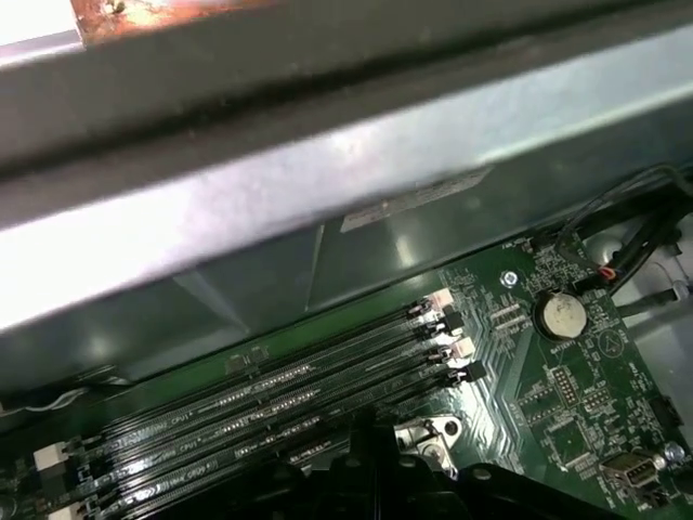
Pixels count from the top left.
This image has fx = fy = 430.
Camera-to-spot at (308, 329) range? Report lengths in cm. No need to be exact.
18
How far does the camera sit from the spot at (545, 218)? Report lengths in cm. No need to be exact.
19
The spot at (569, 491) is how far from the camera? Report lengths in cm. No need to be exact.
18
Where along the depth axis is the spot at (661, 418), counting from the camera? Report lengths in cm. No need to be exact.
19
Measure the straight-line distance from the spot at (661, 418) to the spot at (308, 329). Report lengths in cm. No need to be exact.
16
